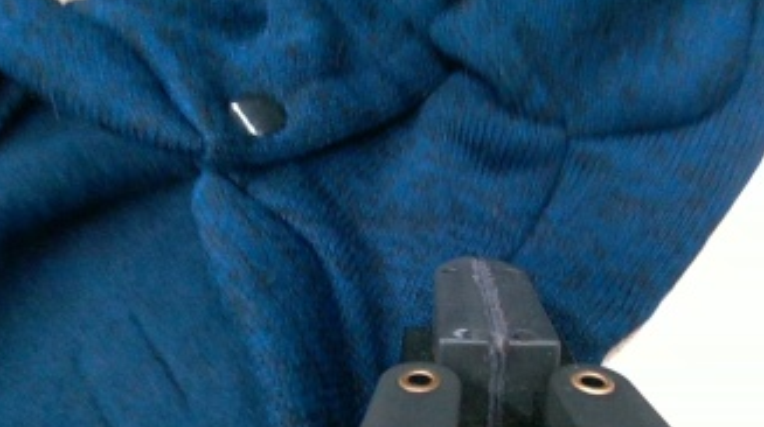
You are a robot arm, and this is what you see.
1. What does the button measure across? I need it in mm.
The physical width of the button comes out to 14 millimeters.
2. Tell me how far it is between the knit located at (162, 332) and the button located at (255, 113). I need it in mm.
The vector from the knit to the button has a length of 71 millimeters.
